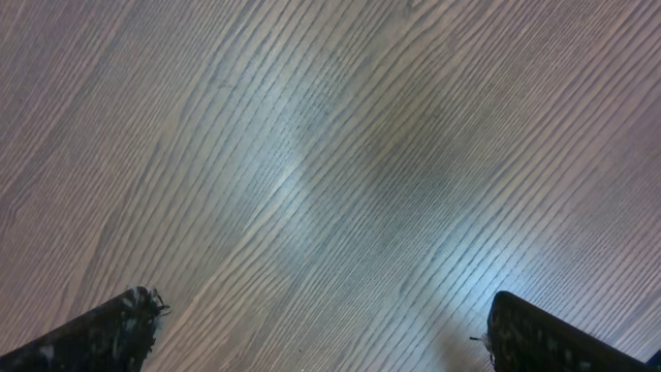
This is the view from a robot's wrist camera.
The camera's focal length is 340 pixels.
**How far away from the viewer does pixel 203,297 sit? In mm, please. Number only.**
355

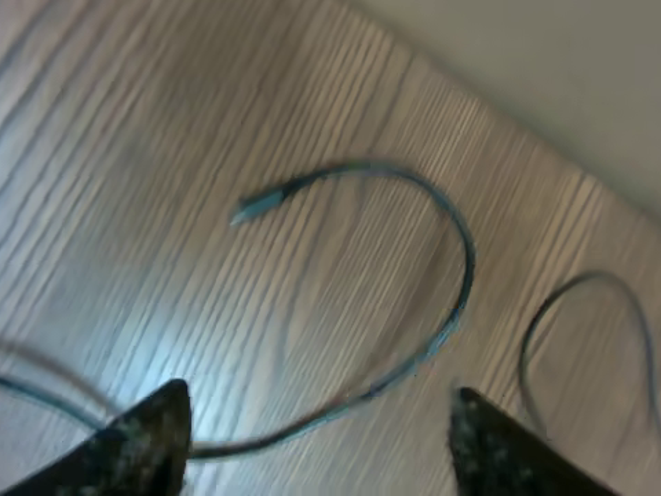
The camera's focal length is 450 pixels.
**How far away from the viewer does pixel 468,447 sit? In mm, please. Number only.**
85

